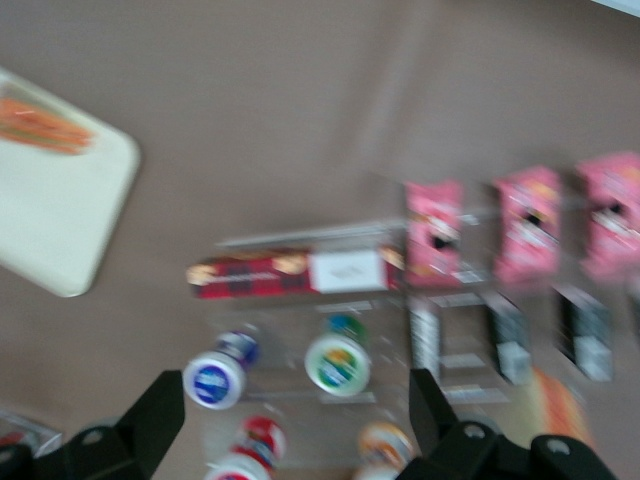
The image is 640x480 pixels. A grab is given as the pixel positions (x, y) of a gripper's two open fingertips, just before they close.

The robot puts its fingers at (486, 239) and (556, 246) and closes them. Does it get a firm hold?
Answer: Yes

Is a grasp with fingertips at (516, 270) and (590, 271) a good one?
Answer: No

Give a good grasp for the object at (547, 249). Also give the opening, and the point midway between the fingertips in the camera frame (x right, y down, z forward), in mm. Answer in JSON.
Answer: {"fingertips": [[485, 220], [558, 207]], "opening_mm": 84, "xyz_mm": [235, -31, 456]}

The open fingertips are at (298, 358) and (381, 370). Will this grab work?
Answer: Yes

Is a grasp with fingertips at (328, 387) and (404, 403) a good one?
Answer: No

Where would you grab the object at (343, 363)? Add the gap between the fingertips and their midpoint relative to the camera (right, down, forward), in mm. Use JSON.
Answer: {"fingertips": [[302, 345], [378, 364]], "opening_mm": 80, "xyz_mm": [16, 119, 400]}

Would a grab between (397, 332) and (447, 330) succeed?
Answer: Yes

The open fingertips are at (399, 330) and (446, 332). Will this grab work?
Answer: Yes

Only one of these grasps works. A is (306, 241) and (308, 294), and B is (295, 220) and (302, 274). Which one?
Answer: A

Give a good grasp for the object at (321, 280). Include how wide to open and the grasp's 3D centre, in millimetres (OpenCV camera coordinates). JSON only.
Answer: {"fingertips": [[292, 242], [298, 295]], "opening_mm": 64, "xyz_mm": [-33, 34, 454]}

